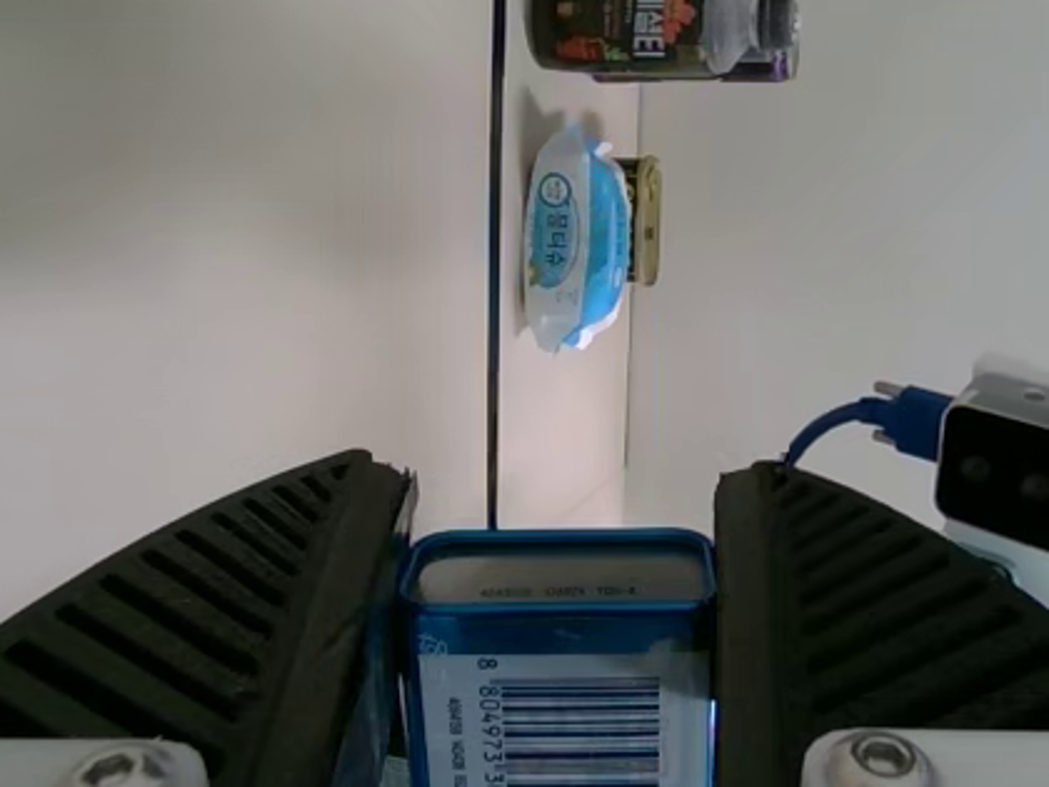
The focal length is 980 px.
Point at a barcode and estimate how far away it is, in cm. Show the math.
Pixel: (583, 750)
Opposite edges: (505, 763), (660, 763)
Apparent span = 660 - 505 = 155 px
Physical span ≈ 1.8 cm
Depth = focal length × physical span / apparent span = 980 × 1.8 / 155 = 11.4 cm
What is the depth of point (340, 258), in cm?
44.8
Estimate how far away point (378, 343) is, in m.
0.48
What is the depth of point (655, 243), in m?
0.81
